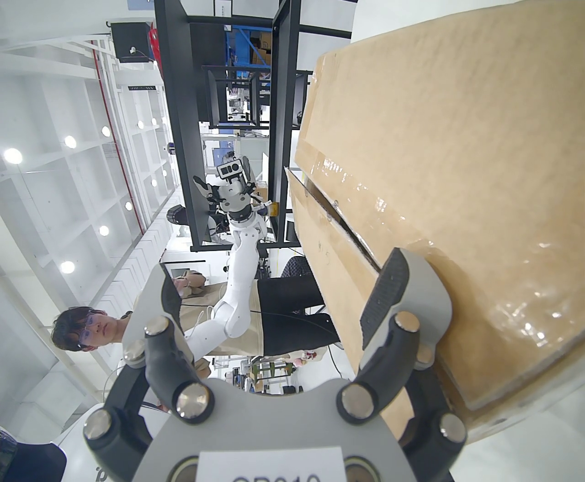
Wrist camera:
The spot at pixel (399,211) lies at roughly 12 cm from the camera.
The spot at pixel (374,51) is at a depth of 14 cm.
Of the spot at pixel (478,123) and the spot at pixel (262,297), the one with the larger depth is the spot at pixel (262,297).
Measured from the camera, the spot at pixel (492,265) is 7 cm away.
